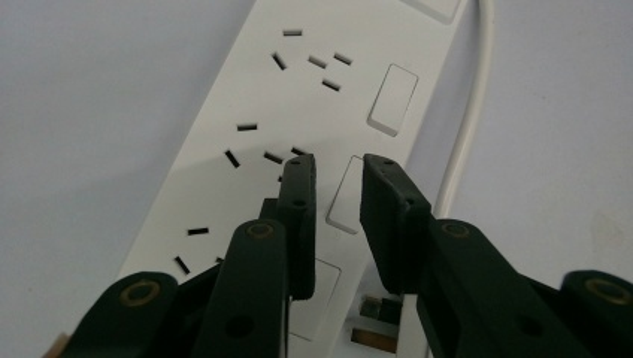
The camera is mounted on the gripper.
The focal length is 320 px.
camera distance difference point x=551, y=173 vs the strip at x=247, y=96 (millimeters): 45
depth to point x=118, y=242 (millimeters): 139
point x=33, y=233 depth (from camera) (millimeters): 134
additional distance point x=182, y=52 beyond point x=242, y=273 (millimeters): 89
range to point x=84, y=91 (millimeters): 142
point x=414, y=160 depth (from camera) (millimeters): 161
